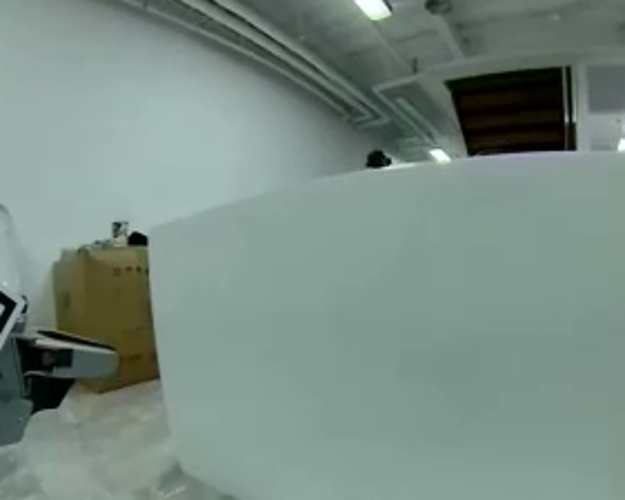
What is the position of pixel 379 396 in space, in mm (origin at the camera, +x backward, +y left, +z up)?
(-400, -75, -184)

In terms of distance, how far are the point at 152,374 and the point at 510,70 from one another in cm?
374.8

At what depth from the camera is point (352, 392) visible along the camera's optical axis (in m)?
0.43

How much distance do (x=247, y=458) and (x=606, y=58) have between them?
3802 millimetres

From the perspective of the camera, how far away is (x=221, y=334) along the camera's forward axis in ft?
2.05

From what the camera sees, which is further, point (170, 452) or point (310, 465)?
point (170, 452)

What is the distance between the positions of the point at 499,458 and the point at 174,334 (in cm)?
67.8

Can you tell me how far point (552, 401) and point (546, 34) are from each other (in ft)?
11.84

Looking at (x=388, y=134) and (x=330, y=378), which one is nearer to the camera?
(x=330, y=378)

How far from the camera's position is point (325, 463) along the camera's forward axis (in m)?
0.46

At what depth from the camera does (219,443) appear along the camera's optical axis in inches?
25.62

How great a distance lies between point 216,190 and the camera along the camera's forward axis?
3041 mm

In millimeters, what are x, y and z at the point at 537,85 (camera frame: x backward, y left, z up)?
(-3076, -2173, 1944)

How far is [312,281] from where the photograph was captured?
481 mm

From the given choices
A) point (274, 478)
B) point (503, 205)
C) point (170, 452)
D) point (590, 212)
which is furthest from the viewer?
point (170, 452)

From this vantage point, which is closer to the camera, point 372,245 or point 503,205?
point 503,205

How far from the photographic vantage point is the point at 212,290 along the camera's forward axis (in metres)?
0.64

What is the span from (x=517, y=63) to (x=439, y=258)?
3.49m

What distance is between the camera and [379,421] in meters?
0.40

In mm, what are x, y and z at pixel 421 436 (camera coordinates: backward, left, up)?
(-357, -119, -227)

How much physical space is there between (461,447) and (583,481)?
152mm

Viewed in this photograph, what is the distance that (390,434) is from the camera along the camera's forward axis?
1.269 ft

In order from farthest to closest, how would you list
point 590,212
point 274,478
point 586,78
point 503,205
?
1. point 586,78
2. point 274,478
3. point 503,205
4. point 590,212
